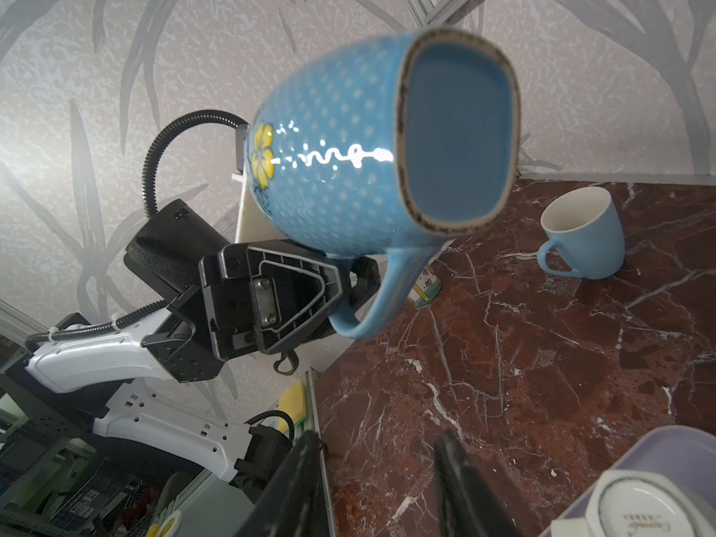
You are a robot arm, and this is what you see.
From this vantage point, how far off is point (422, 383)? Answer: 52.1 centimeters.
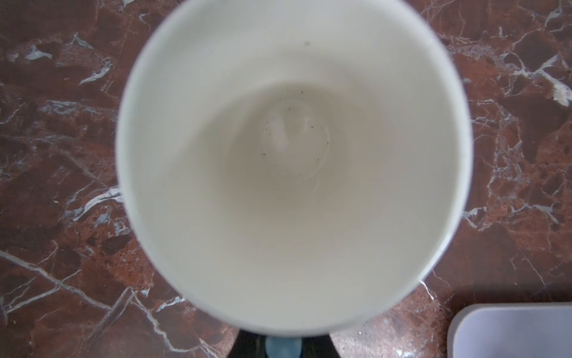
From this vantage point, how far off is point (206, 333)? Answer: 18.9 centimeters.
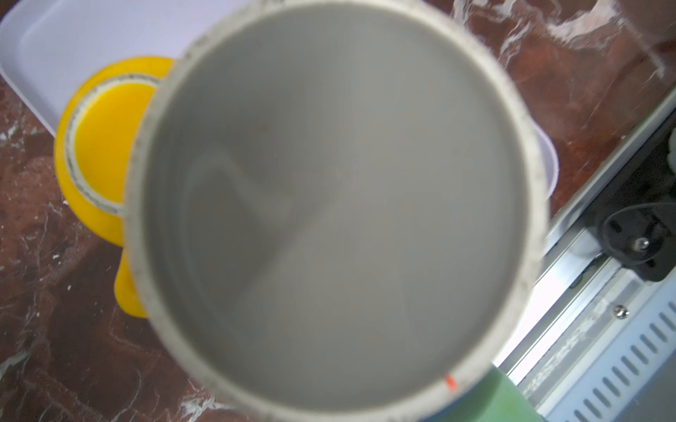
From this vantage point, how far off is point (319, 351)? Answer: 8.2 centimeters.
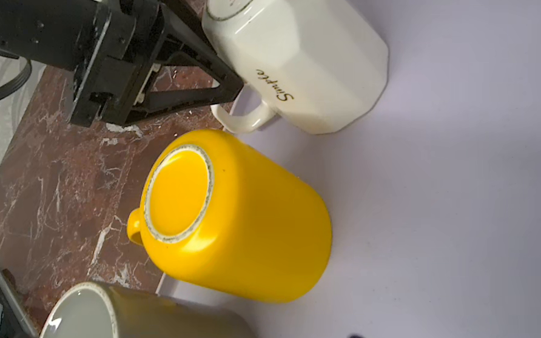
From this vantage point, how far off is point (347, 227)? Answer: 27.2 centimeters.
